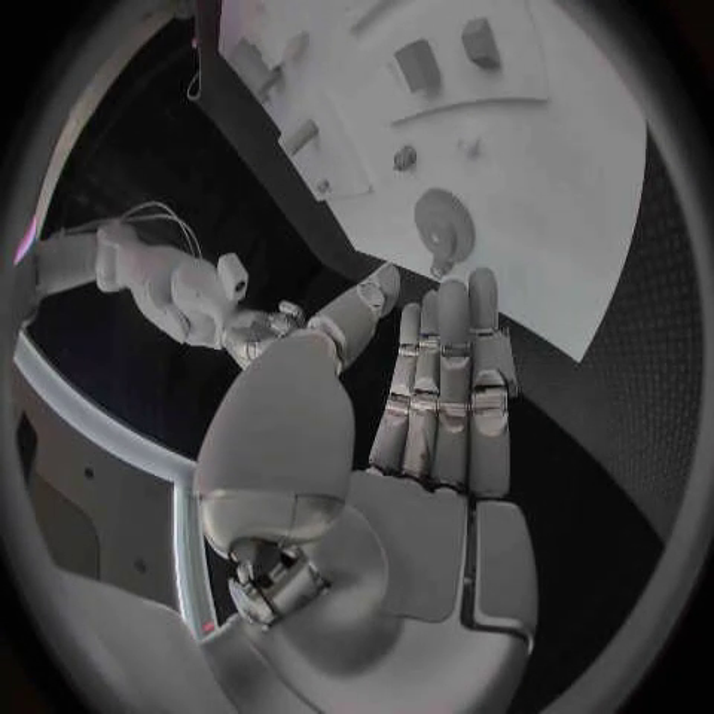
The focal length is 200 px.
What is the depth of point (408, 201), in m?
0.172
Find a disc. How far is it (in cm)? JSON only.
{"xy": [445, 225], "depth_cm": 14.2}
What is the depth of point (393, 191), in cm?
17.5
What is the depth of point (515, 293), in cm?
14.6
